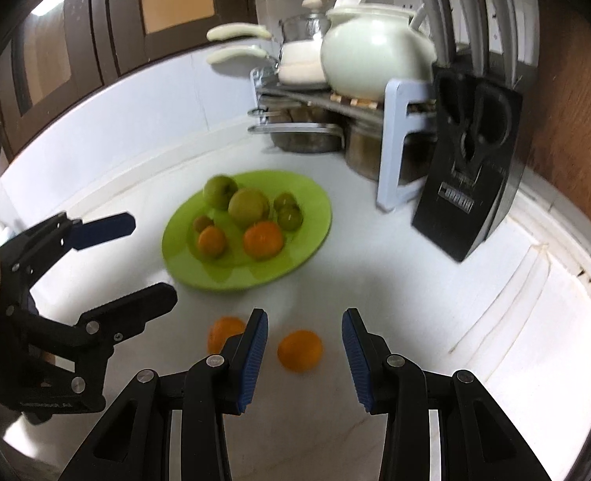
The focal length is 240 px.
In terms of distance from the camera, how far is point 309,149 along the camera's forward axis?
0.43 metres

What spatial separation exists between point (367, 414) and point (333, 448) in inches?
1.48

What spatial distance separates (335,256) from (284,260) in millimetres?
58

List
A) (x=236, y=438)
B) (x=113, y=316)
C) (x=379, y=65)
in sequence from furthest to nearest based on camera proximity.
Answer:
(x=379, y=65), (x=236, y=438), (x=113, y=316)

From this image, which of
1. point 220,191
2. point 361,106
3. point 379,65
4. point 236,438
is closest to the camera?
point 236,438

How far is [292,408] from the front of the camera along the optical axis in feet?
0.50

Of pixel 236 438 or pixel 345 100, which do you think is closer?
pixel 236 438

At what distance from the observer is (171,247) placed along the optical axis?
10.71 inches

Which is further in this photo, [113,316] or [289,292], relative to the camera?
[289,292]

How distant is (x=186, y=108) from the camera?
44.3cm

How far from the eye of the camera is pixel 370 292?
0.724ft

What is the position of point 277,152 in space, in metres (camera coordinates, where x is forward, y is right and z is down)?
(0.467, -0.038, -0.179)

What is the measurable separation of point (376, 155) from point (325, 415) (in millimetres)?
319

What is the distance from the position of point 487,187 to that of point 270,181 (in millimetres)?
286

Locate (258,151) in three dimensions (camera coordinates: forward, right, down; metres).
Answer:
(0.479, -0.077, -0.185)

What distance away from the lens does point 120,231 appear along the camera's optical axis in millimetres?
144

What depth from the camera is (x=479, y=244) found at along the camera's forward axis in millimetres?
233

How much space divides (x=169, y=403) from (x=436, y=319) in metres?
0.22

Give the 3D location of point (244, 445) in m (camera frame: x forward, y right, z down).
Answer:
(0.132, -0.041, 0.154)

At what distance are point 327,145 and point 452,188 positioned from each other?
0.27 metres

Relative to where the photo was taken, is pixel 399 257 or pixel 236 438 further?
pixel 399 257

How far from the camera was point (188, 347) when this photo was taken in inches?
7.75

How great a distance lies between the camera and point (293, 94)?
13.49 inches
